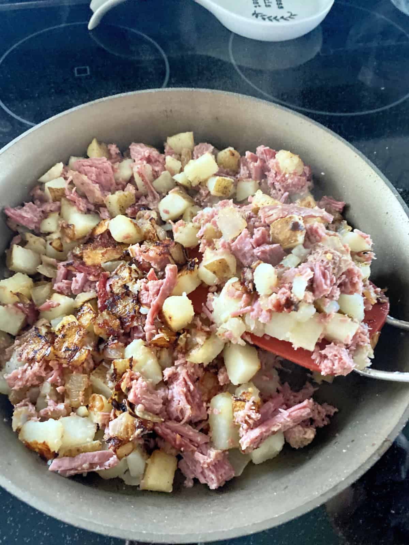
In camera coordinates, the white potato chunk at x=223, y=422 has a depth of 46 centimeters.
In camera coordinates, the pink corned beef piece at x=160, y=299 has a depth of 47 centimeters.
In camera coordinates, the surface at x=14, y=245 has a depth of 52 centimeters.
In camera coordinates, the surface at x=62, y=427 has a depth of 45 centimeters.
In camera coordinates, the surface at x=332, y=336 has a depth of 45 centimeters.
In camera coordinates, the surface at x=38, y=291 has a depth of 50 centimeters.
